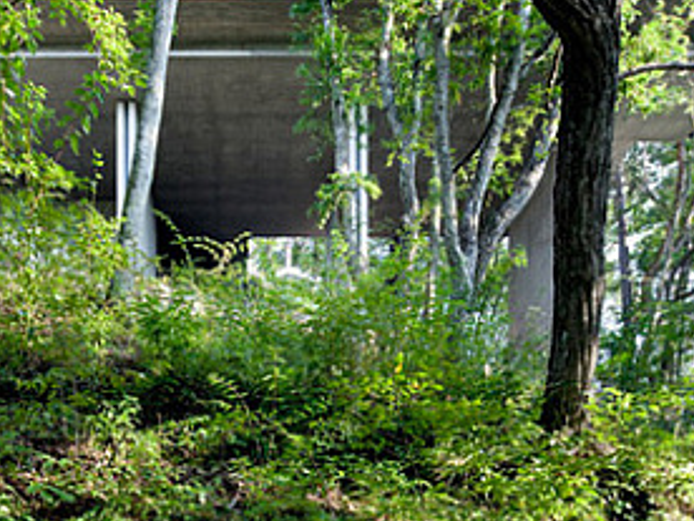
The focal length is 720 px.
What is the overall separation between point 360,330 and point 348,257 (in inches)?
73.7

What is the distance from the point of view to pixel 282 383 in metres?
4.26

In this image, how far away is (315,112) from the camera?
1039 centimetres

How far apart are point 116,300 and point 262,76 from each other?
602cm

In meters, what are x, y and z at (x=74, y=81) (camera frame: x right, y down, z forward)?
(-3.83, -2.50, 9.48)

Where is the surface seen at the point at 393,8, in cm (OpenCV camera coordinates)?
(44, -246, 691)

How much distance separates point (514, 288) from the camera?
491 inches

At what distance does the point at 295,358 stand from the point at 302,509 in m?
1.25

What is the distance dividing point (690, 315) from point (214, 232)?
492 inches

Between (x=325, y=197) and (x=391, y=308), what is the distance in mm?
2522

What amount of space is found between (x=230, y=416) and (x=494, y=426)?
142cm

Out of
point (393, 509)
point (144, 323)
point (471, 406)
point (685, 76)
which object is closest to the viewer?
point (393, 509)

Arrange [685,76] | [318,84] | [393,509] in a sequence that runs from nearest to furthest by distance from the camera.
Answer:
[393,509] < [318,84] < [685,76]

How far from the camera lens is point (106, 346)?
4.23 m

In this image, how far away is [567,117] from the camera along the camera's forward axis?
4.00 meters

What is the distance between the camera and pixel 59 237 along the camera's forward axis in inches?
155

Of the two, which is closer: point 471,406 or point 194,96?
point 471,406

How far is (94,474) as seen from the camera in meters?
3.34

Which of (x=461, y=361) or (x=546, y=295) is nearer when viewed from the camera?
(x=461, y=361)

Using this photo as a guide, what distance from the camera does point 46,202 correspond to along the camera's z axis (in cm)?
395

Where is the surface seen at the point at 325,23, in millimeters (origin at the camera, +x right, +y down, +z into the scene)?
(-240, -2499, 7390)

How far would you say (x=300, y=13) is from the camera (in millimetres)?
7853

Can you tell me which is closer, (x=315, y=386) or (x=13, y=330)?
(x=13, y=330)
